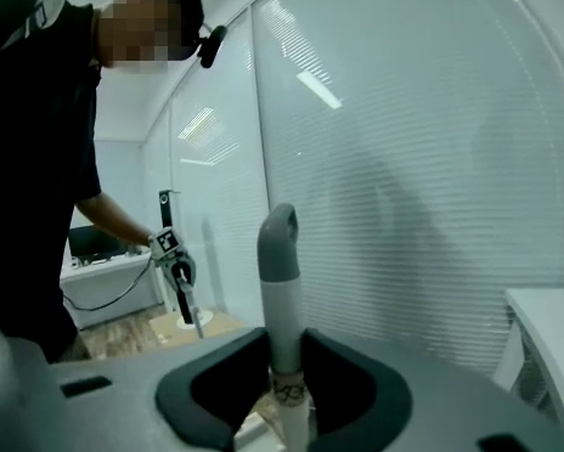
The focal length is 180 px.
* **greater camera distance (the spot at pixel x=288, y=271, the spot at pixel x=361, y=295):** The spot at pixel x=361, y=295
* **the spot at pixel x=197, y=265 camera depth:** 1.295 m
* **the spot at pixel x=418, y=152 distance from lens:** 0.419 m
* **depth offset the spot at pixel x=167, y=162 relative to the spot at pixel x=405, y=236:** 1.078 m
* **distance camera to the spot at pixel x=415, y=246:** 0.449 m
